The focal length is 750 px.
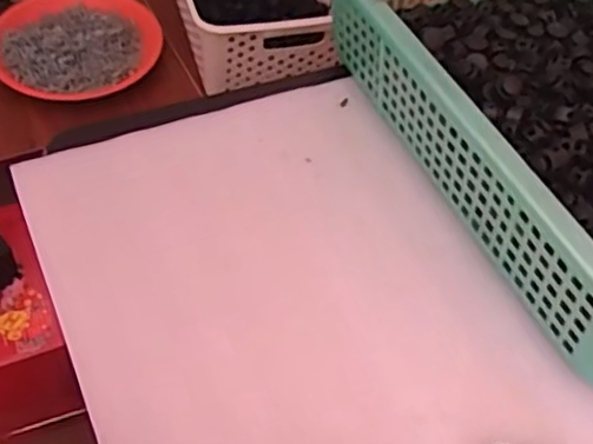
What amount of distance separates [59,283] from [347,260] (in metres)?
0.17

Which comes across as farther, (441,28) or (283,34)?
(283,34)

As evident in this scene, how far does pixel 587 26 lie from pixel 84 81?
1.697ft

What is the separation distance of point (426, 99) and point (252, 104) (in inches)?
5.46

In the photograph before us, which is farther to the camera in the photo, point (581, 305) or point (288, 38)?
point (288, 38)

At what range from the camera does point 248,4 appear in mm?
908

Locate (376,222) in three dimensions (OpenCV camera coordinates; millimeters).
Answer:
(49, 0, 472)

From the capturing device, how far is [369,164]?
0.50 meters

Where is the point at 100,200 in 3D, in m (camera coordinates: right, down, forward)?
(-0.123, -0.013, 0.463)

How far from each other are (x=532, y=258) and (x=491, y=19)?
0.26 meters

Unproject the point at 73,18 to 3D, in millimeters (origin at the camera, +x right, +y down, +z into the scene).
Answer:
(-274, -251, 899)

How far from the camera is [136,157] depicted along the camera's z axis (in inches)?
19.52

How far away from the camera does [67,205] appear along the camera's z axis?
458mm

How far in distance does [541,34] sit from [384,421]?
336mm

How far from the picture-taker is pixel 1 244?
2.452 ft

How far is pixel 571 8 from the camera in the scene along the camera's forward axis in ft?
2.02

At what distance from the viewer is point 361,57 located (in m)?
0.53

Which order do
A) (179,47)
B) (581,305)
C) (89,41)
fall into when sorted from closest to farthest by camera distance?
(581,305) → (89,41) → (179,47)

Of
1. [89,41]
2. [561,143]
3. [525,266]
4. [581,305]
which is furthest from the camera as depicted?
[89,41]

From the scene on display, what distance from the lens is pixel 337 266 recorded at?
454 millimetres

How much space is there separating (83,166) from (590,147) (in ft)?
1.06

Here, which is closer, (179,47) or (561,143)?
(561,143)

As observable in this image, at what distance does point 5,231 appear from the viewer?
0.80 m
